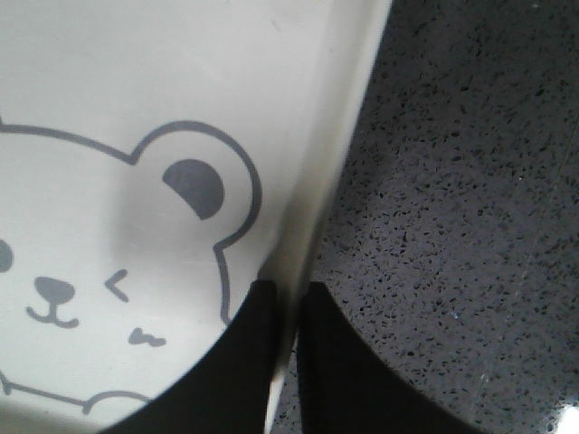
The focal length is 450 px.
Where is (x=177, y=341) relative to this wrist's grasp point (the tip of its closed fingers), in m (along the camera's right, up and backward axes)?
(-0.034, -0.012, -0.017)

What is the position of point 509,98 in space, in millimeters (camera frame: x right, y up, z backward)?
(98, 47, -203)

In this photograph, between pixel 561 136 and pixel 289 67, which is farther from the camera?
pixel 561 136

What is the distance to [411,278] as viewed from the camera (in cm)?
21.4

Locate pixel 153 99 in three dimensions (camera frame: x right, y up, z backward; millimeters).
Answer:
(-37, 28, -120)

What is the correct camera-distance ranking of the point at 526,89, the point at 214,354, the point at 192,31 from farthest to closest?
the point at 526,89
the point at 192,31
the point at 214,354

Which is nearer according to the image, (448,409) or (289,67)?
(289,67)

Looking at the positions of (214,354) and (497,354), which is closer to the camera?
(214,354)

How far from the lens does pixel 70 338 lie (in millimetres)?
140

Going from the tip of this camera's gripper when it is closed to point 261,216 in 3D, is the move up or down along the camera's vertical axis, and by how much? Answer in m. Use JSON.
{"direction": "up", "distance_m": 0.026}

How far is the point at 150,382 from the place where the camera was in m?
0.142

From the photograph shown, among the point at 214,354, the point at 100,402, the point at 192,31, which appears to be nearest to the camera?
the point at 214,354

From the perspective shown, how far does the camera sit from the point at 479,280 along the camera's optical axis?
0.693 ft

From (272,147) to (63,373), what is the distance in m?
0.099

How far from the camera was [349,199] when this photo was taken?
8.36 inches

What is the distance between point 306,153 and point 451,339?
140 mm

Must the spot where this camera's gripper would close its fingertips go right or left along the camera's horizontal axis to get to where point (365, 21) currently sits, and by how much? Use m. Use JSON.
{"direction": "right", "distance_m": 0.020}

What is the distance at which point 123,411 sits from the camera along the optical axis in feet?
0.479

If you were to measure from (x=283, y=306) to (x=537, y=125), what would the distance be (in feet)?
0.501

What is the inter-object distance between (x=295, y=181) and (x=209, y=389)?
0.067m

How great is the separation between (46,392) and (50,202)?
0.065 meters

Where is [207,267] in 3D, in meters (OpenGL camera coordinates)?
(-0.024, -0.019, -0.131)

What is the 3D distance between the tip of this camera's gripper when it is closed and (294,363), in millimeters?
116

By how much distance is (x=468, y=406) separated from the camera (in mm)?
218

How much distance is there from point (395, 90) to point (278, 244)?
114 mm

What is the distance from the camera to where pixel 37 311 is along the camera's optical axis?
5.45 inches

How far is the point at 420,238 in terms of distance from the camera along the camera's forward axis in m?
0.212
